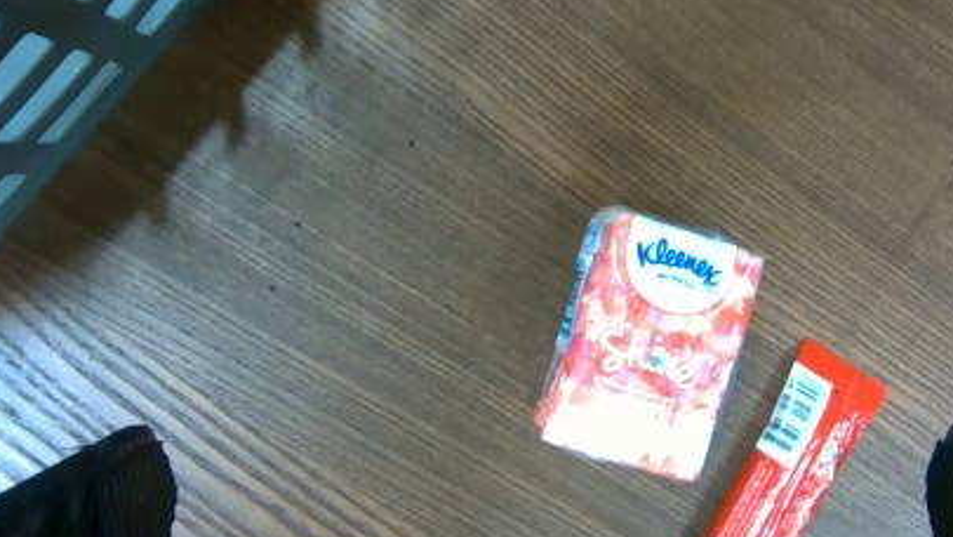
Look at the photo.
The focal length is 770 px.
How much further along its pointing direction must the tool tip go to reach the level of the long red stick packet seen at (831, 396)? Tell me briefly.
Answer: The long red stick packet: 14.1 cm.
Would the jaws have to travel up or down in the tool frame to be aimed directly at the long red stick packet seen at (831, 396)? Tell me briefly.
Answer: It's down.
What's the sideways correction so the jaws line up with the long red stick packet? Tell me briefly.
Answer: My estimate is 9.8 cm right.
